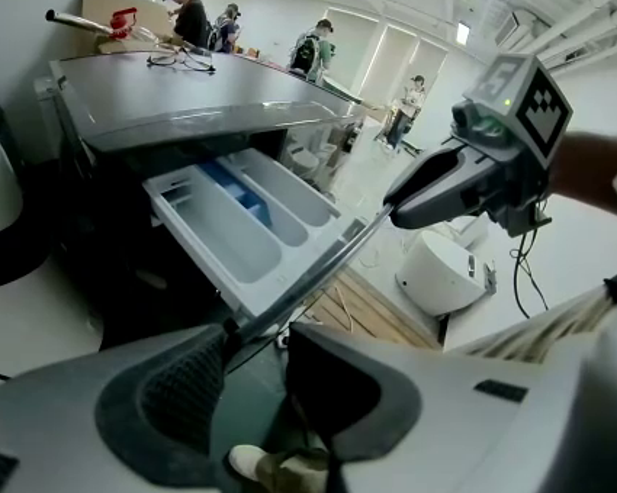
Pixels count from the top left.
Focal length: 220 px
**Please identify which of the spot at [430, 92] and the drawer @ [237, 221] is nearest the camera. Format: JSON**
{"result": "drawer @ [237, 221]"}

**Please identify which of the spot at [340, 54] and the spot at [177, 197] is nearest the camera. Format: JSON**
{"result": "spot at [177, 197]"}

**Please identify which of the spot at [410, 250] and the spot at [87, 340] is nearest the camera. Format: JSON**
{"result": "spot at [87, 340]"}

